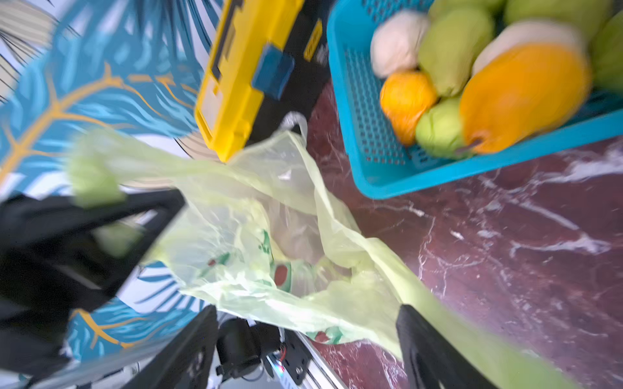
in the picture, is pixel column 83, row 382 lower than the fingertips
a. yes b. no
a
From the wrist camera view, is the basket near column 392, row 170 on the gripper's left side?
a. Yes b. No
b
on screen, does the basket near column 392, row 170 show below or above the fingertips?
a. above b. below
a
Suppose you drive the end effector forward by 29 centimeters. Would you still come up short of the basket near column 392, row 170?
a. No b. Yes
a
